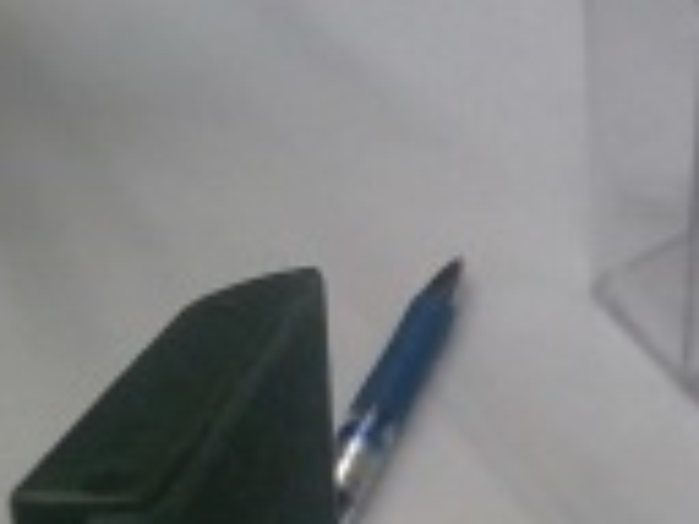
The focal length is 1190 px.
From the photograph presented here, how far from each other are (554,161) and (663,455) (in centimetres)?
10.9

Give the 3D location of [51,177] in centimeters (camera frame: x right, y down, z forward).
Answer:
(-8.1, -2.4, 35.5)

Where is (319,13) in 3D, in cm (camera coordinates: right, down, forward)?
(-0.8, -8.4, 40.9)

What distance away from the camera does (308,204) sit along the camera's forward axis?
0.332m

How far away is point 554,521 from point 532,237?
0.298 feet

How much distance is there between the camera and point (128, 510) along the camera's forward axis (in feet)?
0.229

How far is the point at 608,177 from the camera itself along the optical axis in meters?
0.260

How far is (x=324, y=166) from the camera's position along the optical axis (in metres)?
0.344

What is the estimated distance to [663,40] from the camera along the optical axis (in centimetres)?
21.9

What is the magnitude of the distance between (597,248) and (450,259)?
43mm

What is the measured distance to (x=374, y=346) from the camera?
289 millimetres

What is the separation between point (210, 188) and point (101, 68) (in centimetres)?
7.8

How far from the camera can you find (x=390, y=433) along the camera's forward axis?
0.854ft

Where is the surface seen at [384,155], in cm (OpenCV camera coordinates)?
(1.2, -3.1, 34.5)

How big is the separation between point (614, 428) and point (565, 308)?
4.0 cm

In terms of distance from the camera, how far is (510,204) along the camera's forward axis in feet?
1.055

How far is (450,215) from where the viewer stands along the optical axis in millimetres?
321
